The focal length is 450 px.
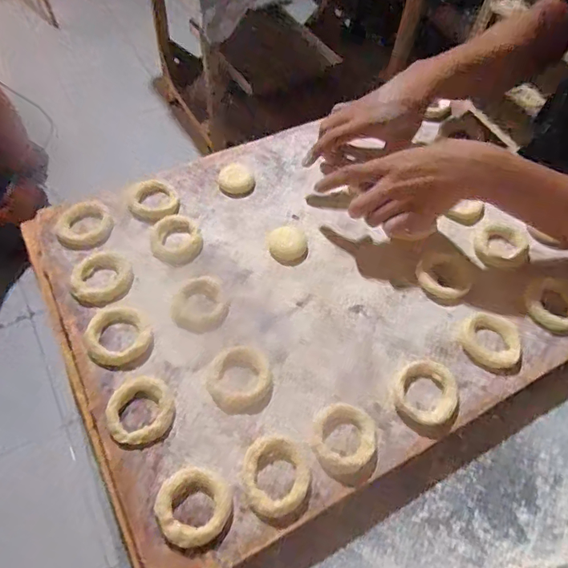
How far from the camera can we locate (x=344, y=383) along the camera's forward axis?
441 millimetres

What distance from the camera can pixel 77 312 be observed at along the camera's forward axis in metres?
0.46

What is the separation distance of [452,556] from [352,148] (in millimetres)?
448

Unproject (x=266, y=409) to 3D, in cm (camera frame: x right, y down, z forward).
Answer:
(-1.6, 11.6, 41.9)

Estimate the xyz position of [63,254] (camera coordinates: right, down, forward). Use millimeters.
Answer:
(-239, -32, 491)

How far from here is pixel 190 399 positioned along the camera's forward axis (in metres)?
0.42

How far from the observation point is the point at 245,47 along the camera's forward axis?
147.7 cm

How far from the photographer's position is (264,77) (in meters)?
1.62

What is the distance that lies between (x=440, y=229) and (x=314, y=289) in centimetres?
17.7

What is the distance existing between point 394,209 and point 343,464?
0.850ft

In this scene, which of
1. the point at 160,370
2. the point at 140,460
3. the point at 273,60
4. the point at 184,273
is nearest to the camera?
the point at 140,460

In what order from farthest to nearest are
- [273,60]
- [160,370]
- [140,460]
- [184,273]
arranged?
[273,60] > [184,273] > [160,370] > [140,460]

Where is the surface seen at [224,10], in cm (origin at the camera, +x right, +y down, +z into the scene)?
(-17.5, -80.4, 132.8)

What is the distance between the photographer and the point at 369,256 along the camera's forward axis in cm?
51.5

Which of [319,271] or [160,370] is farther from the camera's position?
[319,271]

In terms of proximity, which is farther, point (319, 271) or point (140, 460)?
point (319, 271)

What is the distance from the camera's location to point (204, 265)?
1.614 ft

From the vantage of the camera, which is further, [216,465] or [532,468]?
[532,468]

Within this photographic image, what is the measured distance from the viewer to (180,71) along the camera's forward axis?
1.85 meters

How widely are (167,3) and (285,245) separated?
151.1cm

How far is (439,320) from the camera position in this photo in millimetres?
476

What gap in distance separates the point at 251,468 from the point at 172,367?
121 mm
